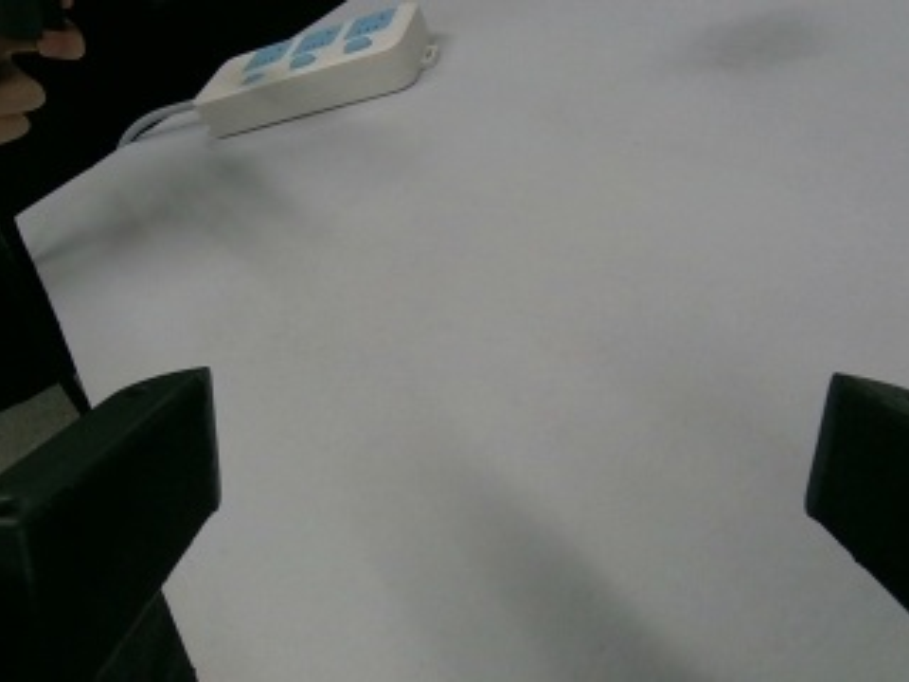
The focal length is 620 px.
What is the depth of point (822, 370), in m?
0.169
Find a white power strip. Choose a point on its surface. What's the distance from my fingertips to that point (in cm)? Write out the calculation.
Where the fingertips would meet: pixel (496, 388), depth ≈ 11.2 cm
White power strip: pixel (353, 61), depth ≈ 37.8 cm
Ahead = object depth - fingertip depth = 37.8 - 11.2 = 26.6 cm
Right of the fingertips ≈ -6.6 cm
Down from the fingertips ≈ -18.1 cm
Total distance = √(ahead² + right² + down²) = √(26.6² + (-6.6)² + (-18.1)²) = 32.8 cm
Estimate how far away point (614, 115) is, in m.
0.285
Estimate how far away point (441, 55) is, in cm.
40.3
